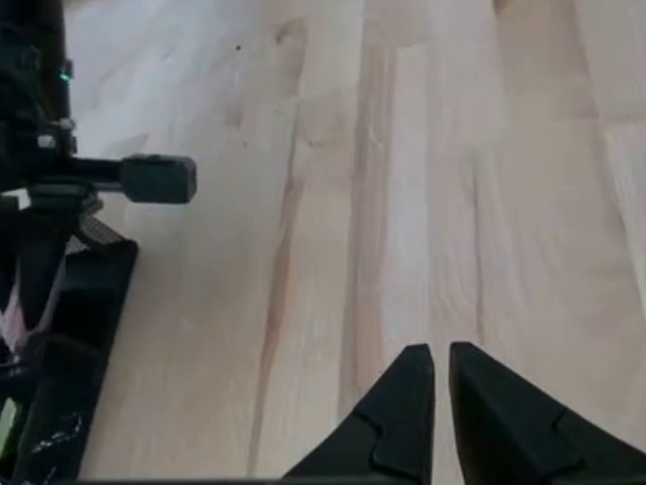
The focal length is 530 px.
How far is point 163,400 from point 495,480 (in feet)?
0.861

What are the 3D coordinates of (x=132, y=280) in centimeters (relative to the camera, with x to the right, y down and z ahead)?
(-12.4, 2.5, 36.6)

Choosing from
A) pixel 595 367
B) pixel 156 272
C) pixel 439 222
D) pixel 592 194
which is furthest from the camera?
pixel 156 272

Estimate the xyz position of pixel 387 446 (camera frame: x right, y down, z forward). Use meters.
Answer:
(0.008, 0.025, 0.063)

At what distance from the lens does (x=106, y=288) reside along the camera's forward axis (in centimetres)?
36.6

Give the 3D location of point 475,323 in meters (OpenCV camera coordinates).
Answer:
(0.070, 0.037, 0.237)

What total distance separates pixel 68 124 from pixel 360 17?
213mm

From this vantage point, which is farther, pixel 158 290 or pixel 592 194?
pixel 158 290

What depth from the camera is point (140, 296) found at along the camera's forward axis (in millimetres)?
355

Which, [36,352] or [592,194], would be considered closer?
[592,194]

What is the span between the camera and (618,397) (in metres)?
0.194

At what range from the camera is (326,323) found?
277 mm

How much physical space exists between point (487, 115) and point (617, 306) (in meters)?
0.132

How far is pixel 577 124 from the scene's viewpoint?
26.2 centimetres

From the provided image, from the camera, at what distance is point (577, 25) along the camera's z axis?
29.4 cm

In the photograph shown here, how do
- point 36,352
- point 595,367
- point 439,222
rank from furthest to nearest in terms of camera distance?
point 36,352, point 439,222, point 595,367

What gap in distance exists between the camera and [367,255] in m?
0.285

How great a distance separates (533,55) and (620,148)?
8.6cm

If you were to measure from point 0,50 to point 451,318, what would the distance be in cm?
23.7

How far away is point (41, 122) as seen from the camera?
270 mm

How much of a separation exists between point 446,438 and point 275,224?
16.6 cm

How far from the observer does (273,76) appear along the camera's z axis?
1.327ft

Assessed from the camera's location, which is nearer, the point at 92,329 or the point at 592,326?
the point at 592,326
